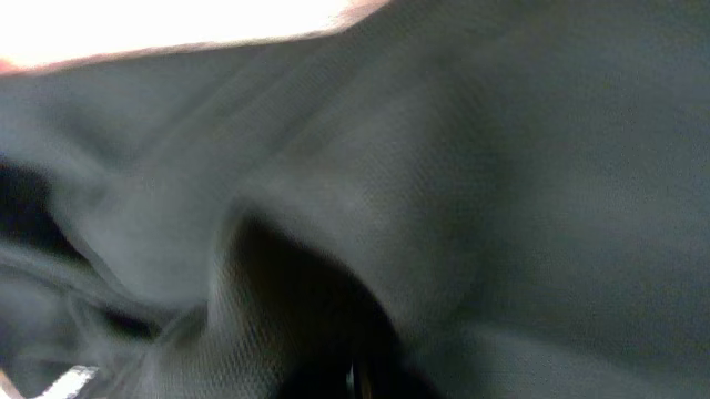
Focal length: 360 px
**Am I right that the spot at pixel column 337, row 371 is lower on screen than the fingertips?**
yes

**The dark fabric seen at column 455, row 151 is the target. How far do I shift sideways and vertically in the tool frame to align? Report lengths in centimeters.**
right: 2.5 centimeters and up: 4.5 centimeters

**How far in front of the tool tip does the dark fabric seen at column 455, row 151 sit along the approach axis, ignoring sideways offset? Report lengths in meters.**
around 0.013 meters

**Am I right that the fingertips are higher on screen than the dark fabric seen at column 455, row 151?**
no

